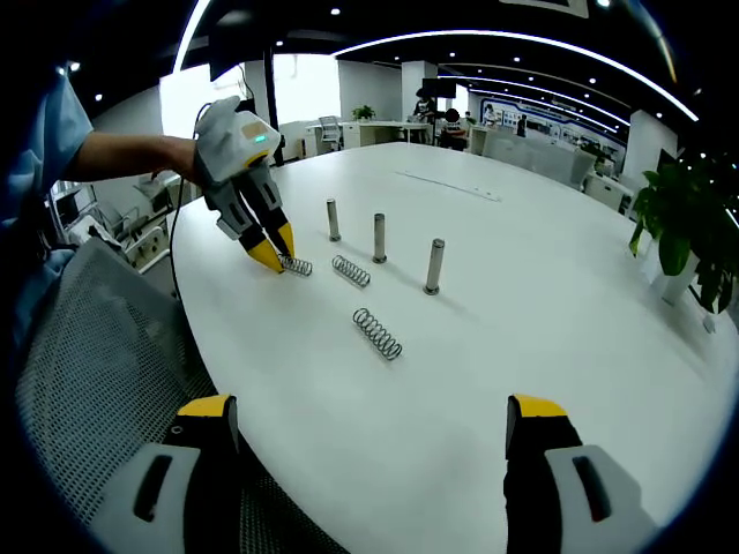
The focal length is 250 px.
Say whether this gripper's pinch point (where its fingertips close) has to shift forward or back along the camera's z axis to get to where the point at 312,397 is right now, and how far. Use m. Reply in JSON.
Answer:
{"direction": "forward", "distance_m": 0.036}

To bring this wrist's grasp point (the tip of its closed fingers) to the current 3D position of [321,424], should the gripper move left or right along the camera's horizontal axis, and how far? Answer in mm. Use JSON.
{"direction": "left", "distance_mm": 40}

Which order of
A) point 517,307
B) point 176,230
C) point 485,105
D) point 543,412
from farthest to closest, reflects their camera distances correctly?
1. point 485,105
2. point 176,230
3. point 517,307
4. point 543,412

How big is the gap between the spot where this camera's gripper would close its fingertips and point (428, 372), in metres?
0.06

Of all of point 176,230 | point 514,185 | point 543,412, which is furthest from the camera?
point 514,185

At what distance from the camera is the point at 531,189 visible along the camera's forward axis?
57.3 centimetres

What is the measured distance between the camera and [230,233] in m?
0.22

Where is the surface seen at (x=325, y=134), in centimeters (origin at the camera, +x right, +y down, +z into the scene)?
(-87.1, -272.0, 370.4)

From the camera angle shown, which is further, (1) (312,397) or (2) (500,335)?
(2) (500,335)

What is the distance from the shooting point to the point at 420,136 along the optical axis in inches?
135.83

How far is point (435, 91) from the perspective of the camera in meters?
2.56

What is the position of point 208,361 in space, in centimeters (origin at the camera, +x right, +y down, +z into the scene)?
(-15.2, 7.0, 17.9)

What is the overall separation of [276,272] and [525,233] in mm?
391

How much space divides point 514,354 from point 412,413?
104mm

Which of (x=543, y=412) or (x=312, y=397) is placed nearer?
(x=543, y=412)

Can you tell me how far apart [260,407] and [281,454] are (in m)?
0.04

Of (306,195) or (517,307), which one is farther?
(306,195)

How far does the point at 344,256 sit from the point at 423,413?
0.21 meters

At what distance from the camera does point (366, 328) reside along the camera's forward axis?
0.672ft

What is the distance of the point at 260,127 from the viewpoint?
168 mm

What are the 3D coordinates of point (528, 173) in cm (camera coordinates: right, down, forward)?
(62.1, -45.2, 76.0)

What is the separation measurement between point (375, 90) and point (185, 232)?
5.92 meters

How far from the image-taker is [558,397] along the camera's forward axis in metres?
0.14

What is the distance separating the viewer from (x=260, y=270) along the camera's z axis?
28.3cm

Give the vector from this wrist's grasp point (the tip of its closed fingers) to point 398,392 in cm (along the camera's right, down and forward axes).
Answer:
(1.4, 1.6, 3.9)

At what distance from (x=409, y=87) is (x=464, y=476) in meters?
5.91

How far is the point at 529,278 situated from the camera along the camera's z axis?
10.26 inches
